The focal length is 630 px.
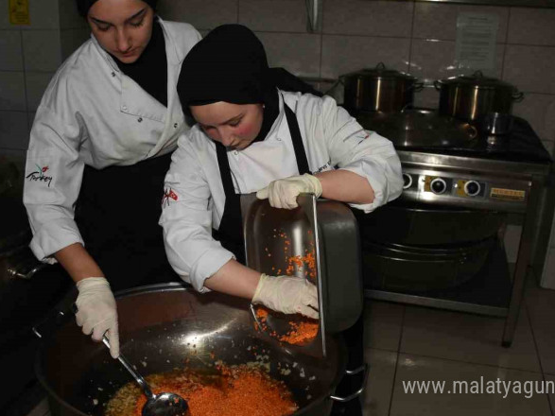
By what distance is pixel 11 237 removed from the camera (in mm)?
1368

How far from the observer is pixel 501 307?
2.43 m

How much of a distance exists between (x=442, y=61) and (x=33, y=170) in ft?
6.56

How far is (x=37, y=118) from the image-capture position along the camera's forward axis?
139cm

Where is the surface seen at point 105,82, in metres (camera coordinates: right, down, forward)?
(-0.40, -0.29, 1.45)

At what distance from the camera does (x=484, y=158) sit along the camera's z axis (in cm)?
221

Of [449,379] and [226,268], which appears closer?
[226,268]

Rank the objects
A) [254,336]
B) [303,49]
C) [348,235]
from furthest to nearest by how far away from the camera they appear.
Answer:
[303,49]
[254,336]
[348,235]

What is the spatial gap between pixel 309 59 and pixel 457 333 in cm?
135

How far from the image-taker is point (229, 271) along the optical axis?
47.1 inches

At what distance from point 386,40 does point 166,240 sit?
189 centimetres

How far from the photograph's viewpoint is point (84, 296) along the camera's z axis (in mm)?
1205

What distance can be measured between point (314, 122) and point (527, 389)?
4.60ft

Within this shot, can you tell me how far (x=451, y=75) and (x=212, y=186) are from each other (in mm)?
1792

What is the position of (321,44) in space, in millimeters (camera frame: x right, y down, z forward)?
(199, -735, 2861)

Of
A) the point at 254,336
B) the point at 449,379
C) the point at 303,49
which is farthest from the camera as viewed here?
the point at 303,49

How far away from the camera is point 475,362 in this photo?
238 centimetres

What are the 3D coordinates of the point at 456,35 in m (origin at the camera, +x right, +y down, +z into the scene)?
(0.77, -0.74, 2.77)

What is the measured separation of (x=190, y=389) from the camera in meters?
1.24

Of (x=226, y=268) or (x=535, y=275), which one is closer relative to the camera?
(x=226, y=268)

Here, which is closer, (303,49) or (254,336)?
(254,336)

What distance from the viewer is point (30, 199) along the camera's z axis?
52.7 inches

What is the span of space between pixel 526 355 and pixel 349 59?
1437 mm
